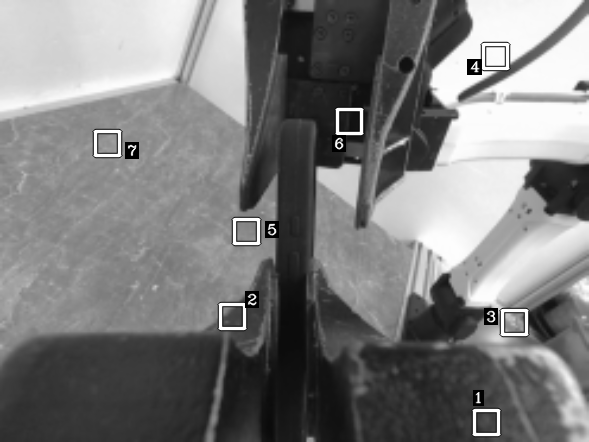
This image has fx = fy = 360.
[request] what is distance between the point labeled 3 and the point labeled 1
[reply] about 39.1 inches
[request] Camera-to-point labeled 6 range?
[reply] about 8.4 inches
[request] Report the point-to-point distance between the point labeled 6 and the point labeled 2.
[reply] about 6.1 inches
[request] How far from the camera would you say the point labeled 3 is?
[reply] about 33.8 inches
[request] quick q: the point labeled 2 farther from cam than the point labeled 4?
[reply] no
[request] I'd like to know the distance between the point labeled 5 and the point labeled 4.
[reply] about 22.2 inches
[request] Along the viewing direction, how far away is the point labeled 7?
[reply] about 24.0 inches
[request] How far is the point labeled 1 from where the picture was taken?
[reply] about 1.2 inches
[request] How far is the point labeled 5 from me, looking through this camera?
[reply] about 24.8 inches
